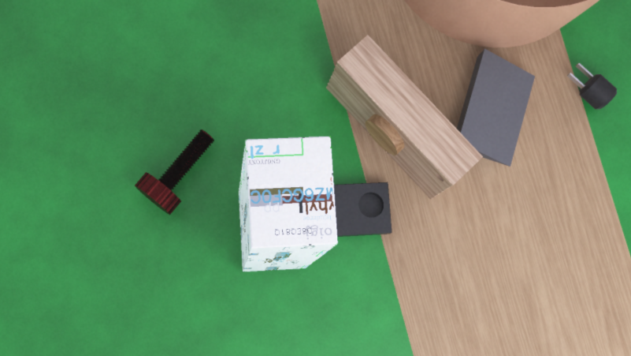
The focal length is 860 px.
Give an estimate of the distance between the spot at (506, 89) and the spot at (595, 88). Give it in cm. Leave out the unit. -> 7.8
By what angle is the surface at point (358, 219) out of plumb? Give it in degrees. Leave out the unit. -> 90
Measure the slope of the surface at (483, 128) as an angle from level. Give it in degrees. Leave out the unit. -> 22
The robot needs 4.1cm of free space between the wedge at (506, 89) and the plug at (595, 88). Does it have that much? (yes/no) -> No.
